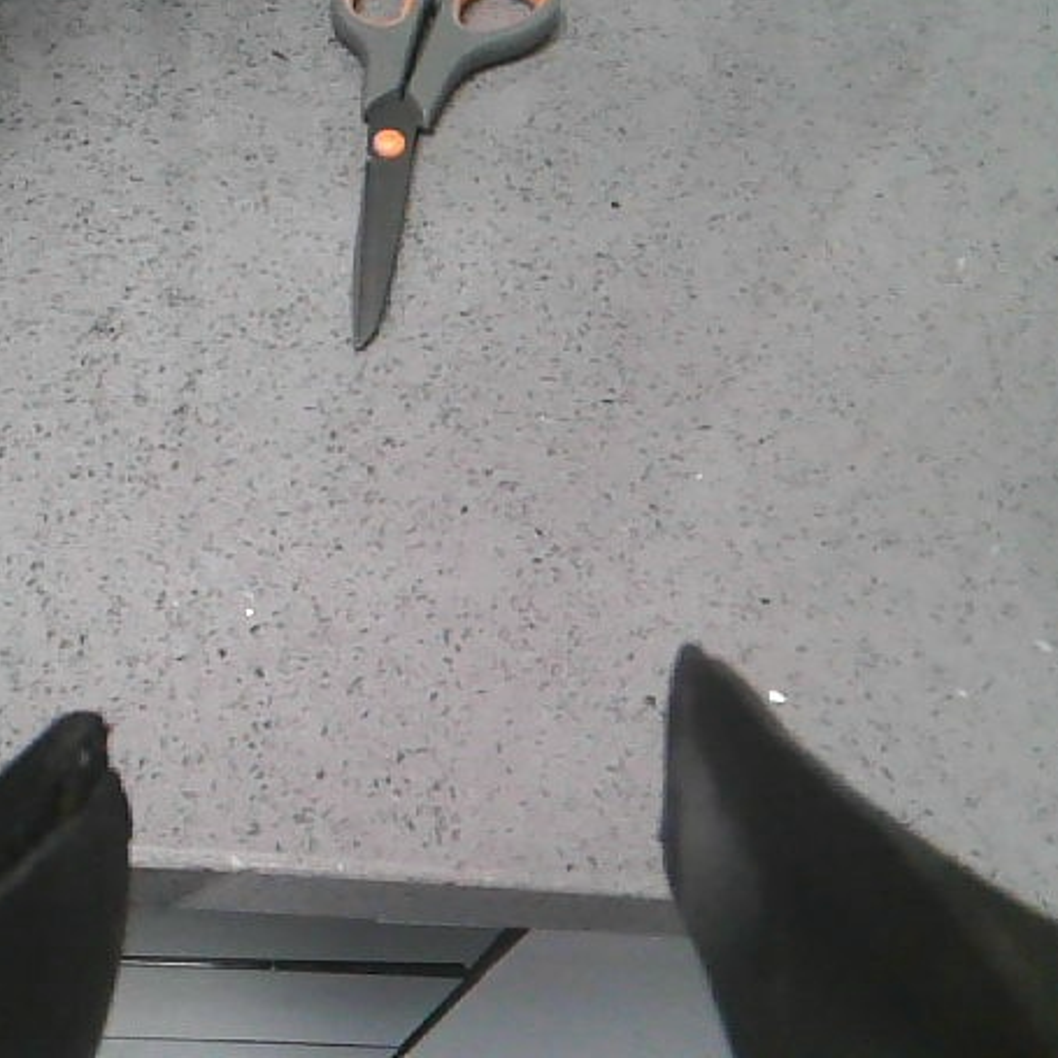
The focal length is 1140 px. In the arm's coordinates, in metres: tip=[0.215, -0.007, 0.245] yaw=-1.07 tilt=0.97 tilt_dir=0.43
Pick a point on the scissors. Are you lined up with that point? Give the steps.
Scissors: at (419, 52)
Going straight down, the gripper lands at: (344, 1035)
Offset right in the picture ~ 0.024 m
Offset up in the picture ~ 0.307 m
Picture right, in the arm's axes = (cos(yaw), sin(yaw)) = (cos(-1.07), sin(-1.07)) = (0.480, -0.877)
Picture up, in the arm's axes = (-sin(yaw), cos(yaw)) = (0.877, 0.480)
Move = offset right * picture right + offset up * picture up = 0.024 * (0.480, -0.877) + 0.307 * (0.877, 0.480) = (0.281, 0.126) m
Goal = tip + move = (0.215, -0.007) + (0.281, 0.126) = (0.496, 0.119) m
Length of the move = sqrt(0.281**2 + 0.126**2) = 0.308 m
Lined up (within 0.02 m)? 0.308 >= 0.02, so no
